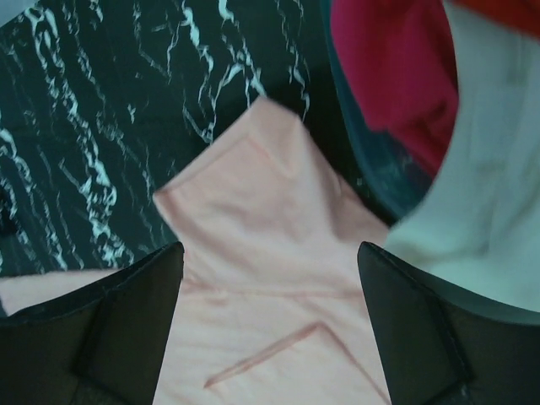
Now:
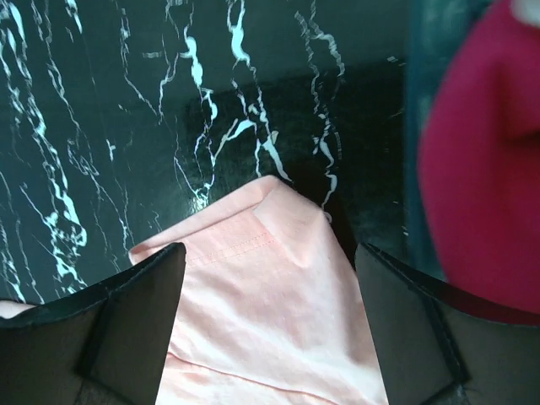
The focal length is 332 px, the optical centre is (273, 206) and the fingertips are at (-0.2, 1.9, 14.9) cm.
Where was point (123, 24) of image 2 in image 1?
[135, 8]
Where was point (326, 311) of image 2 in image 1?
[313, 203]
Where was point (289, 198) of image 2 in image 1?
[273, 112]
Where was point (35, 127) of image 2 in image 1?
[69, 109]
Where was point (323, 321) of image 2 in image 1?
[312, 213]
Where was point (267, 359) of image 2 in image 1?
[274, 268]
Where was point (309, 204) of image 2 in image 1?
[288, 113]
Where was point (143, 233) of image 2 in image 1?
[163, 179]
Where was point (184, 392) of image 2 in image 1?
[208, 319]
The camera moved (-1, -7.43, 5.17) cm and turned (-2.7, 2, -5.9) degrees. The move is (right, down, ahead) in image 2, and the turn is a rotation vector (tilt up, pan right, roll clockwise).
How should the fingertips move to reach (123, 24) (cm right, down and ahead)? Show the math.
Same point in image 1: (135, 8)
Lens distortion: small
With the camera's turn undone = (135, 8) rotated by (2.7, -2, 5.9) degrees = (140, -31)
Disparity in y = -31 - 24 = -55 px
Pixels from centre = -31 - 206 = -237 px
Depth = (focal length × move down - pixels from centre × move ahead) / disparity = (332 × (-7.43) - (-237) × 5.17) / (-55) = (-2466.76 - (-1225.29)) / (-55) = -1241.47 / (-55) = 22.6 cm
Right of the camera ≈ -10.3 cm
Down from the camera ≈ -12.6 cm
From the fingertips = (right, down, depth) - fingertips = (-10.3, -12.6, 22.6) - (-0.2, 1.9, 14.9) = (-10.1, -14.5, 7.7) cm
Would the fingertips close on that exact spot? no
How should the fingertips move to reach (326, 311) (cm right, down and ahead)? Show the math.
Same point in image 1: (313, 203)
Lens distortion: small
With the camera's turn undone = (313, 203) rotated by (2.7, -2, 5.9) degrees = (302, 191)
Disparity in y = 191 - 311 = -120 px
Pixels from centre = 191 - 206 = -15 px
Depth = (focal length × move down - pixels from centre × move ahead) / disparity = (332 × (-7.43) - (-15) × 5.17) / (-120) = (-2466.76 - (-77.55)) / (-120) = -2389.21 / (-120) = 19.9 cm
Right of the camera = (x - centre x) × depth / focal length = (326 - 273) × 19.9 / 332 = 3.2 cm
Down from the camera = (y - centre y) × depth / focal length = (311 - 206) × 19.9 / 332 = 6.3 cm
From the fingertips = (right, down, depth) - fingertips = (3.2, 6.3, 19.9) - (-0.2, 1.9, 14.9) = (3.4, 4.4, 5.0) cm
Would the fingertips close on that exact spot? no
